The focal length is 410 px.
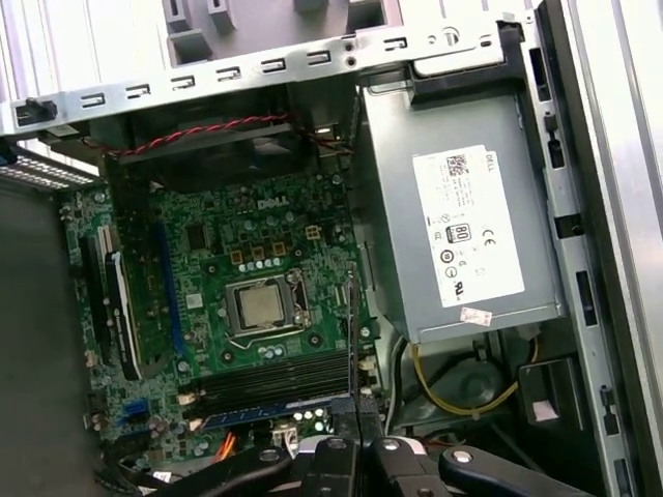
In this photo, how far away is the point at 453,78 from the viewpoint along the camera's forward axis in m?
0.200

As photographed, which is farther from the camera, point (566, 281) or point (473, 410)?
point (473, 410)

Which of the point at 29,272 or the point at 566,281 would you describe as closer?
the point at 566,281

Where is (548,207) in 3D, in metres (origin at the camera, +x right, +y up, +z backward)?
(0.109, 0.023, -0.204)

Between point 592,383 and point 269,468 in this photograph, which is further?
point 592,383

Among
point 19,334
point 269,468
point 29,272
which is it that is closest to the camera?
point 269,468

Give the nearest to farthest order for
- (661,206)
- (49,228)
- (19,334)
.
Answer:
1. (661,206)
2. (19,334)
3. (49,228)

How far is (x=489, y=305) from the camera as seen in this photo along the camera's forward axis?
206 mm

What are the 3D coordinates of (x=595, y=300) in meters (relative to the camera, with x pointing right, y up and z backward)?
(0.128, -0.023, -0.197)

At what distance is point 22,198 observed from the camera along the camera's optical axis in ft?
1.026

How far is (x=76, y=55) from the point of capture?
1.220 ft

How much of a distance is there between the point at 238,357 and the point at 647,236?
0.951 ft

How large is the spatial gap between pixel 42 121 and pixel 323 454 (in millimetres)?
199

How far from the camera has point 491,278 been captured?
0.206 m

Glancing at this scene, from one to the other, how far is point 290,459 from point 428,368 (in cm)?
26.8

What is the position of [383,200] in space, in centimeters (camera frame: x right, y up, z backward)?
(2.8, 2.7, -20.9)

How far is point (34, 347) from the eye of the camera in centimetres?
29.7

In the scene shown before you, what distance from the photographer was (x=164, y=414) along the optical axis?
0.343 metres

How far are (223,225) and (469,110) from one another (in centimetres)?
22.0

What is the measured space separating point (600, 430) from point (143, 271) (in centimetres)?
29.7

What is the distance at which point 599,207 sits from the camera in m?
0.191

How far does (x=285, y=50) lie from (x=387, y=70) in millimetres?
52

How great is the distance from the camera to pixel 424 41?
7.75 inches
